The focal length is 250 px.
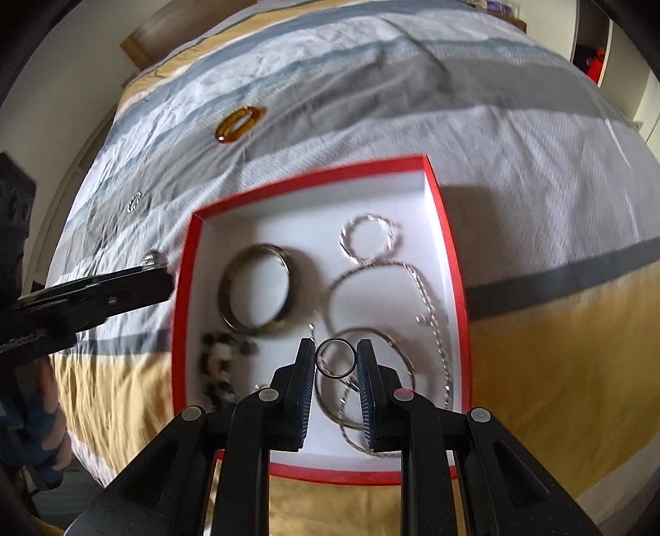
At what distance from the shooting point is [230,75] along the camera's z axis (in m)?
0.411

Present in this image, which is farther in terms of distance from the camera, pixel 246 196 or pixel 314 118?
pixel 314 118

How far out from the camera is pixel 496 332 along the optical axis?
142 millimetres

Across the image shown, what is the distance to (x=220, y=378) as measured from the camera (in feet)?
0.599

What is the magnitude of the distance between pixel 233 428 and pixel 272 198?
6.97 inches

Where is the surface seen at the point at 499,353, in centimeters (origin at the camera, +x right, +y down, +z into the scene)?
(10.8, 4.7, 13.7)

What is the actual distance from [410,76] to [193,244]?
0.317 metres

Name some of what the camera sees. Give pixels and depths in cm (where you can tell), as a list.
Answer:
- thin dark ring [335,358]
- red tray [448,247]: 13.7 cm

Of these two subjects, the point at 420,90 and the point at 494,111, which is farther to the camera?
the point at 420,90

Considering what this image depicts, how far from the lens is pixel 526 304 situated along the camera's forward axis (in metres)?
0.139

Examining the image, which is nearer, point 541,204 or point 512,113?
point 541,204

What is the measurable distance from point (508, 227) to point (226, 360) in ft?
0.804

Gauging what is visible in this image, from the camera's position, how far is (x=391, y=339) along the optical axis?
161mm

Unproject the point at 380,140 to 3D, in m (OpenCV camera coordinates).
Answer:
(0.042, -0.130, 0.208)

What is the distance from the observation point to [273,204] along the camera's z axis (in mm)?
204

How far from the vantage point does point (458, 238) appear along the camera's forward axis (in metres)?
0.167

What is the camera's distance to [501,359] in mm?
136

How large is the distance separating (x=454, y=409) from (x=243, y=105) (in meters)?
0.466
